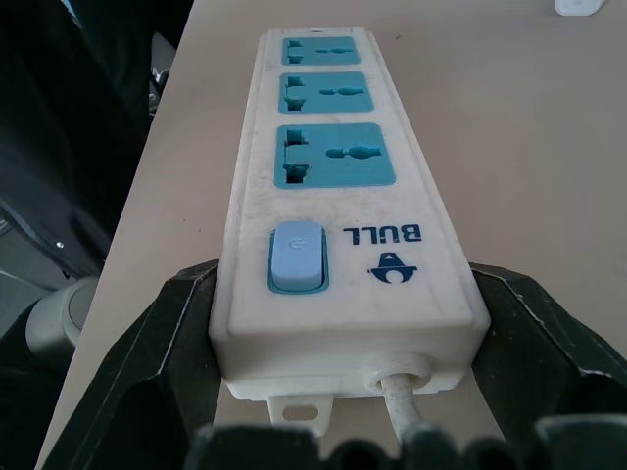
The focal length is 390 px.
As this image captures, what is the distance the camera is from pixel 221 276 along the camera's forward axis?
81 mm

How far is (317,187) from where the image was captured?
0.099m

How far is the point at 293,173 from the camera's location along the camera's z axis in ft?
0.353

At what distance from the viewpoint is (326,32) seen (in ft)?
0.578

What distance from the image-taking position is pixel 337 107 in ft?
0.416

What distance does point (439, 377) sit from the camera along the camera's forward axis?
3.32 inches

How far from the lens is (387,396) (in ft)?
0.265

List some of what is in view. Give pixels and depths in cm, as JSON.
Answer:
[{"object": "power strip", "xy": [334, 117], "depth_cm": 12.3}]

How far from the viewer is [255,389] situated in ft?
0.280

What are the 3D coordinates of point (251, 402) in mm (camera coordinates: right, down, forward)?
(-16, 48, 109)

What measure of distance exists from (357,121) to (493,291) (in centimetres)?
6.8

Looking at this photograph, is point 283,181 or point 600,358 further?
point 283,181

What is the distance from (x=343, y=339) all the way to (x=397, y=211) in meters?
0.035

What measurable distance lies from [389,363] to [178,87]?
24.1 centimetres

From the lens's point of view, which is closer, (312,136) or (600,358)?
(600,358)

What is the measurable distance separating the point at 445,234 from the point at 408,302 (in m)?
0.021

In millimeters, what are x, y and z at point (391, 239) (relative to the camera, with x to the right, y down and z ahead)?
(19, 1, 86)
